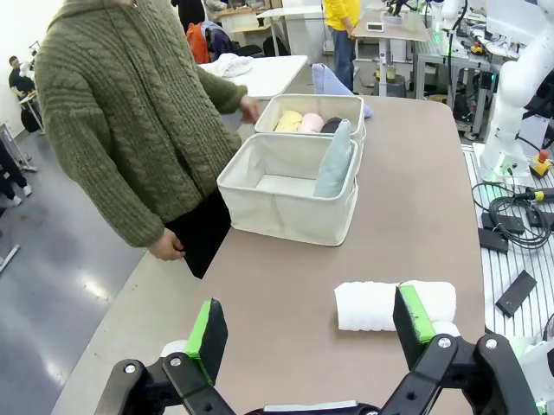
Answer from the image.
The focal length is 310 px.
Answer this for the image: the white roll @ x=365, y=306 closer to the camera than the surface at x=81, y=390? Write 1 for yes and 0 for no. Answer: 1
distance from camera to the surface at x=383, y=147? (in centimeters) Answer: I'd say 90.8 cm.
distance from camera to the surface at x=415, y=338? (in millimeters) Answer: It's about 97 mm away.
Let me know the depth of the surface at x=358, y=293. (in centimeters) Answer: I'd say 50.8 cm.
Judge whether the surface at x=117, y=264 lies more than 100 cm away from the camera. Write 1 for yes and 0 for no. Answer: 1
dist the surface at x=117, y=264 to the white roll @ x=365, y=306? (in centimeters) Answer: The distance is about 189.9 cm.
